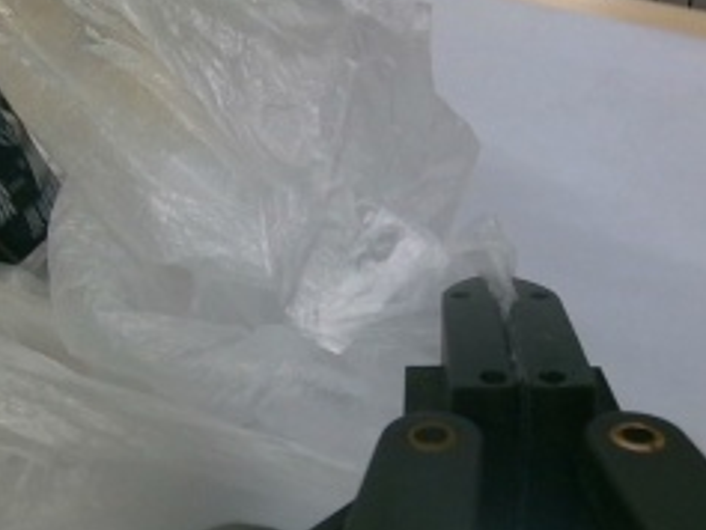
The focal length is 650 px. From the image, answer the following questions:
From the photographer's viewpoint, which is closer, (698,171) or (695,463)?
(695,463)

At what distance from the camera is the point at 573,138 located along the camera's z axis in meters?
0.291

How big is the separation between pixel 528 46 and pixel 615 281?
0.176m

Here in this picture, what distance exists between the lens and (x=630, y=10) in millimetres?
380

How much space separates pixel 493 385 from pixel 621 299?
16.5 cm

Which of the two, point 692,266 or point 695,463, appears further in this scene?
point 692,266

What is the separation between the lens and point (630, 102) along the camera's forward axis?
11.88 inches

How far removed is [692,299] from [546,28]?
0.207 meters

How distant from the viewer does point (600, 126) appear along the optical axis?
0.961 ft

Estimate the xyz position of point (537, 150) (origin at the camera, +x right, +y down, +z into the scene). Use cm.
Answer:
(8.5, -5.2, 29.0)

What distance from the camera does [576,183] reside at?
27.0cm

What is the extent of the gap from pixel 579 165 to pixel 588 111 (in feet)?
0.136

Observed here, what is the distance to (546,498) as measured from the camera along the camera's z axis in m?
0.077

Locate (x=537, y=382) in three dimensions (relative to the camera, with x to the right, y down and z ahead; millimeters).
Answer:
(23, 15, 77)

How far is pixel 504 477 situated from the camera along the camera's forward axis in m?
0.078

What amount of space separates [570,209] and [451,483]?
21.8 cm

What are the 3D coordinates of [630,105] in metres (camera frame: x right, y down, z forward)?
(0.133, -0.077, 0.299)

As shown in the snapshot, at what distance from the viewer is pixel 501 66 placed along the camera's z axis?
34.2 centimetres

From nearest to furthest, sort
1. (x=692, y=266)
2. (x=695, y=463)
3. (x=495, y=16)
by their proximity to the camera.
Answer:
(x=695, y=463), (x=692, y=266), (x=495, y=16)

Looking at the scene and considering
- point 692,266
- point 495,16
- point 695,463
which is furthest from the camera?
point 495,16

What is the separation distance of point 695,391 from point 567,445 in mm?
146

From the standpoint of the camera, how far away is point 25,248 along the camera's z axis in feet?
0.650
